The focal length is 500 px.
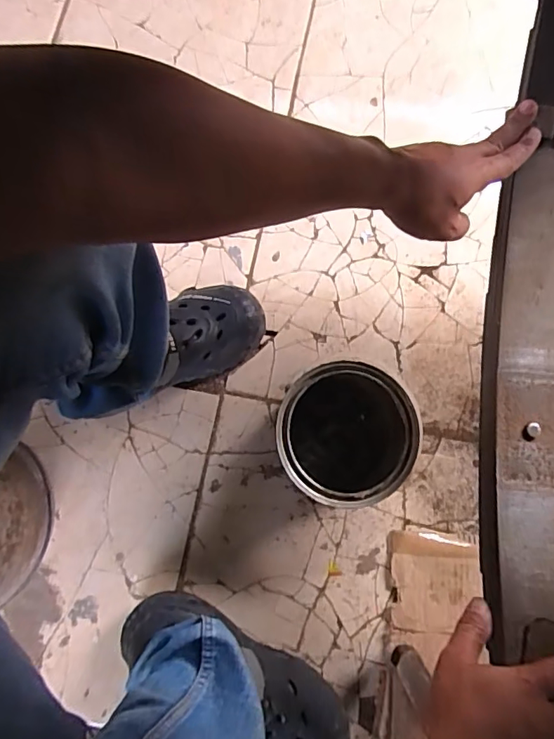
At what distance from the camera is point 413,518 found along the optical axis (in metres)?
0.679

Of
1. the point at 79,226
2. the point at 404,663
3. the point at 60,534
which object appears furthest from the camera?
the point at 60,534

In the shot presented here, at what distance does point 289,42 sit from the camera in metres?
0.798

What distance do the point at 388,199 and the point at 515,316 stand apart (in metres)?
0.181

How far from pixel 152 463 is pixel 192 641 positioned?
0.216 m

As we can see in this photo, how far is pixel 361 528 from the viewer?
26.59 inches

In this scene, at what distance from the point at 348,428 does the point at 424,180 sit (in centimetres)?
38.5

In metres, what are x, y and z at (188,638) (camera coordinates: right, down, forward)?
(-0.088, 0.268, 0.542)

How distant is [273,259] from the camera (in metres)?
0.725

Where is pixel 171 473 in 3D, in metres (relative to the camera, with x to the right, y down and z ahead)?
(-0.137, 0.133, 0.679)

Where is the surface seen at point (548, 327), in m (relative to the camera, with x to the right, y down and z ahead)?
(0.244, -0.039, 0.438)

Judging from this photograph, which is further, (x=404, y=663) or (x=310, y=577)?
(x=310, y=577)

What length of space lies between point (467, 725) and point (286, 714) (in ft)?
0.985

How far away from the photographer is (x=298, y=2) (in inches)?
30.83

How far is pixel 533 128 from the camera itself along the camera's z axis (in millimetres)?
391

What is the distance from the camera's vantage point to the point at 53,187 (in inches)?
8.52

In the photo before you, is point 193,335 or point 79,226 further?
point 193,335

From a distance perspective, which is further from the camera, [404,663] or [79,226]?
[404,663]

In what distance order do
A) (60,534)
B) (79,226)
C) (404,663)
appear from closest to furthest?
(79,226) → (404,663) → (60,534)

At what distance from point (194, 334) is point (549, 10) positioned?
1.634 feet

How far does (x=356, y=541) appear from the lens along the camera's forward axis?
2.208 ft

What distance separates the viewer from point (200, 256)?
723 mm

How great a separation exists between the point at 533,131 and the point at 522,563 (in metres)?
0.359
